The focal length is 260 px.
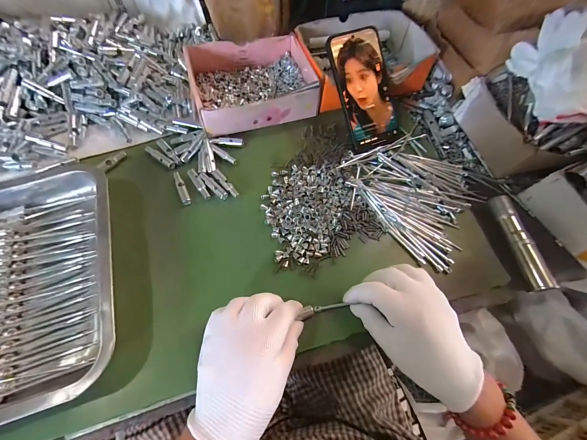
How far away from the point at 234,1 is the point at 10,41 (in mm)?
328

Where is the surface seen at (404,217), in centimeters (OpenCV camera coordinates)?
(14.5, -0.3, 34.2)

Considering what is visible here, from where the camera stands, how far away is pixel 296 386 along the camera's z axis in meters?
0.41

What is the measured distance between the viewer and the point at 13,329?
10.74 inches

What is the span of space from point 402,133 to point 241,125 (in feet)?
0.79

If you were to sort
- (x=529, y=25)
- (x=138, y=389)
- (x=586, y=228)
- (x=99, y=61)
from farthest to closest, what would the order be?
(x=99, y=61) → (x=529, y=25) → (x=586, y=228) → (x=138, y=389)

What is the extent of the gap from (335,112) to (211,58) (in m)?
0.21

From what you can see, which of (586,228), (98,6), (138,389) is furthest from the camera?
(98,6)

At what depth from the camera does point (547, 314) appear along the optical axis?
0.61m

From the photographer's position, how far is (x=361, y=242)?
1.086 ft

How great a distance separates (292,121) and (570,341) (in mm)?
763

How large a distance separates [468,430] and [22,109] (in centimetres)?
66.7

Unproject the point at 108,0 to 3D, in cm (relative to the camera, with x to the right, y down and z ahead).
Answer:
(-32.9, -39.1, 46.4)

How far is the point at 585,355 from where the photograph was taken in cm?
55.5

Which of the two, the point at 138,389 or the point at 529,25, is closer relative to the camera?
the point at 138,389

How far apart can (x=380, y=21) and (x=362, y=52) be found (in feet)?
0.53

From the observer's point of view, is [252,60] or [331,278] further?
[252,60]

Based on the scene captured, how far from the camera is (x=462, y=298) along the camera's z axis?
0.32m

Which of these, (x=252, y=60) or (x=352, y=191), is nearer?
(x=352, y=191)

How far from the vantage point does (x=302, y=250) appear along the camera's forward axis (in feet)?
1.05

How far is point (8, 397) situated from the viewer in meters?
0.25

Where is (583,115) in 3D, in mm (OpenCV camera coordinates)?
(337, -121, 304)

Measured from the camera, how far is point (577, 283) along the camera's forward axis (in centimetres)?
51.1
